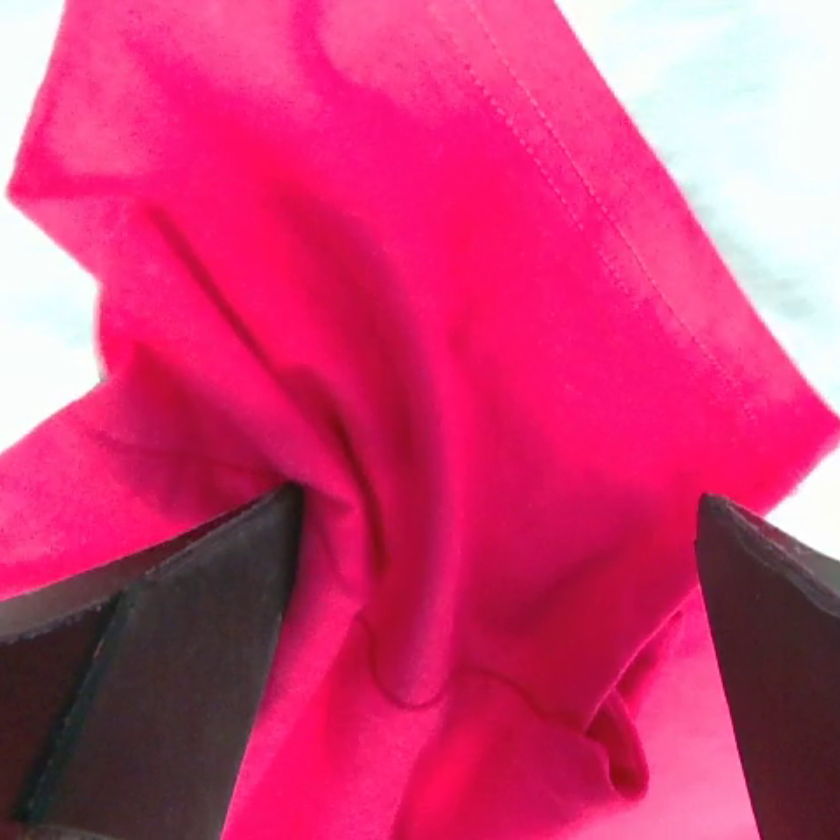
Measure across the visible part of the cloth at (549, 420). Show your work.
Physical span: about 17.2 cm
Edges: (48, 420), (839, 420)
Span in the image = 839 - 48 = 791 px
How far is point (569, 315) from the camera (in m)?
0.144
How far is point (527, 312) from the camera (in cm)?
14.3
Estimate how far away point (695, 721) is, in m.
0.194
